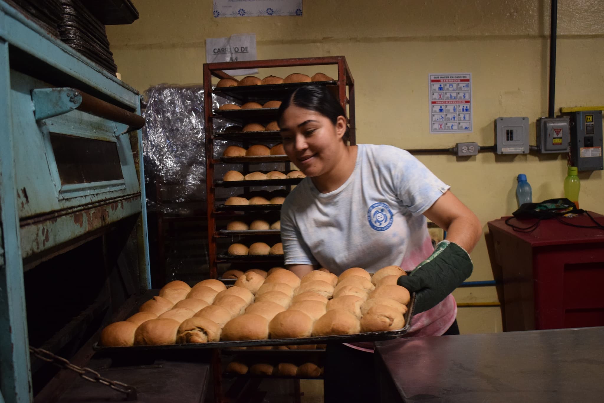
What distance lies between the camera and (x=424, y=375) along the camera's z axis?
846 mm

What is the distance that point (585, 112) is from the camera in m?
3.21

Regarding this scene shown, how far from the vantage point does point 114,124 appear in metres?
1.56

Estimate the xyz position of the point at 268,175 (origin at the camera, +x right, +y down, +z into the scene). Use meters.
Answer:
(-0.21, -0.17, 2.62)

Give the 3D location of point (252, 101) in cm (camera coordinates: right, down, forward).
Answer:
(-34, -68, 278)

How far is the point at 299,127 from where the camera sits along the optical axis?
1.54 metres

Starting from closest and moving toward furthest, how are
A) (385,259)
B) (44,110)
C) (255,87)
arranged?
(44,110) → (385,259) → (255,87)

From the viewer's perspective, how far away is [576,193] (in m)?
3.27

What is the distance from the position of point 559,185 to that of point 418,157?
3.87ft

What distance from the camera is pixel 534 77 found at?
3.28m

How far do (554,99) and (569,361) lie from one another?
2986 millimetres

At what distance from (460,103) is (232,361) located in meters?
2.58

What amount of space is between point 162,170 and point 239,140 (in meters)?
0.85

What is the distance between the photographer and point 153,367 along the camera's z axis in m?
1.01

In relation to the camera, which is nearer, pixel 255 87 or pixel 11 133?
pixel 11 133

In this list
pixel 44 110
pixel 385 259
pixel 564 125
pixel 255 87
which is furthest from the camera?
pixel 564 125

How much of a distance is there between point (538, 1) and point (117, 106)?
3335 millimetres

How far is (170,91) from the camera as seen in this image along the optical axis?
3221 millimetres

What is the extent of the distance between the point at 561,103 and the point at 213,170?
2819 millimetres

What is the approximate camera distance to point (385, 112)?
130 inches

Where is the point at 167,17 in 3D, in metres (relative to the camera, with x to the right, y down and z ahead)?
(-1.07, -1.46, 3.24)

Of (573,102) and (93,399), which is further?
(573,102)

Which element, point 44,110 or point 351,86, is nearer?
point 44,110
